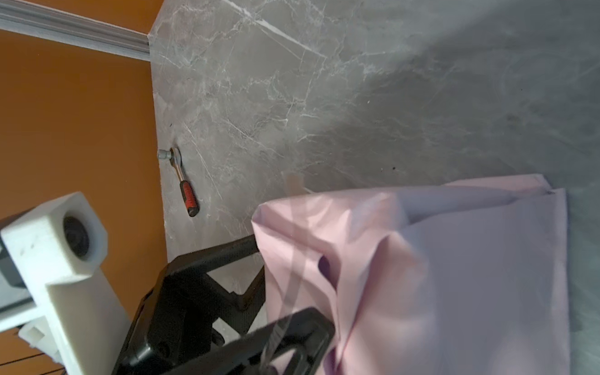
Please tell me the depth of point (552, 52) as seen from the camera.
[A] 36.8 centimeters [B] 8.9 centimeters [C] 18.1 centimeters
C
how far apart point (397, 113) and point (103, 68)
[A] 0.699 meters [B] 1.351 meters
A
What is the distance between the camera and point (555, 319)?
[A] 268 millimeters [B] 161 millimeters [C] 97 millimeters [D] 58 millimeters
B
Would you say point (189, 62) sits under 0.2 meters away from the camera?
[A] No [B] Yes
A
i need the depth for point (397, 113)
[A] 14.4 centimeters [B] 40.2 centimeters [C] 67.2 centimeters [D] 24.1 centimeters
D
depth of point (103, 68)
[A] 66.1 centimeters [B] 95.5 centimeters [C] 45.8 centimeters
A
